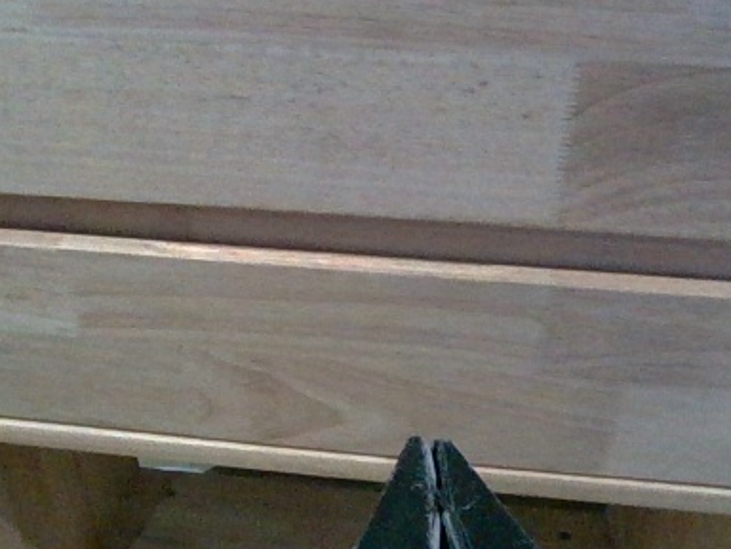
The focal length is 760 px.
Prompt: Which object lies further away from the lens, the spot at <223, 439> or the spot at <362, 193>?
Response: The spot at <223, 439>

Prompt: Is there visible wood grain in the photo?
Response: Yes, wood grain can be seen on the panels.

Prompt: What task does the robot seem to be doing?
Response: Possibly opening or closing a drawer

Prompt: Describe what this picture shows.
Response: A dark, pointed gripper is in front of pale wooden panels that look like furniture, with a shadowed gap between them and a darker wooden area below.

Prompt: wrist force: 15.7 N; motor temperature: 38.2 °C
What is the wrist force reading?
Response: The wrist force reading is 15.7 N.

